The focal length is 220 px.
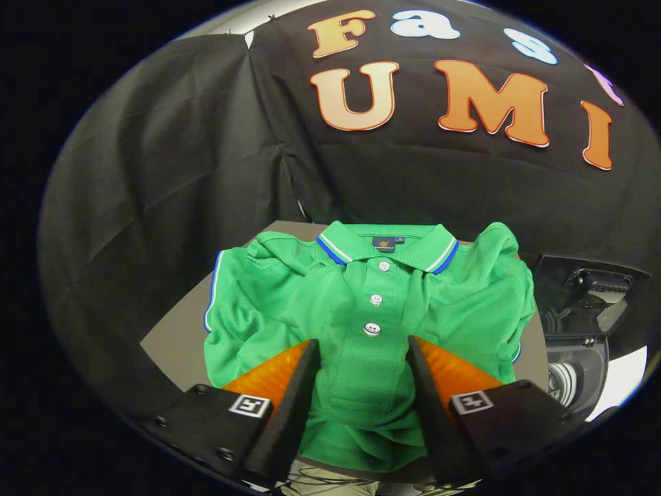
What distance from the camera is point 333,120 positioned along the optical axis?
2.266ft

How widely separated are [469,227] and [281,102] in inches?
36.84

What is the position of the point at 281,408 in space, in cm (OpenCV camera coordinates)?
(-2.3, 7.3, 6.3)

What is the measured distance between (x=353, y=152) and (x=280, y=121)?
325 millimetres

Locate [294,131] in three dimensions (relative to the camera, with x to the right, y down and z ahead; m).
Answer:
(-0.161, -0.526, 0.755)

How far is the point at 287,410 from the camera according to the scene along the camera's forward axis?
0.062 m

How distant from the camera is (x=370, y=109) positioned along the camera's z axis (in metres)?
0.609

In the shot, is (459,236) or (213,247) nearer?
(213,247)

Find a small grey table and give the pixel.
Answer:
[175,337]

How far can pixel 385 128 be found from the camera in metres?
0.646

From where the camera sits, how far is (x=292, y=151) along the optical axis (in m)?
0.797

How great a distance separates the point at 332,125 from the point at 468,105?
491mm

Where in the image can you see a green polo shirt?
(357, 324)

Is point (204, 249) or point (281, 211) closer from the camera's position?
point (204, 249)

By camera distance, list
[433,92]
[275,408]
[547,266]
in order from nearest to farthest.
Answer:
[275,408]
[433,92]
[547,266]

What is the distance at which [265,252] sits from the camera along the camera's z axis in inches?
9.42

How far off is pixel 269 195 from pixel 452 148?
2.195 feet

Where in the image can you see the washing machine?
(581, 331)

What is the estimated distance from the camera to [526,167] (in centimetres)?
47.5

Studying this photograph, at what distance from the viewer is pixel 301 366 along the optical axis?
10.1 cm
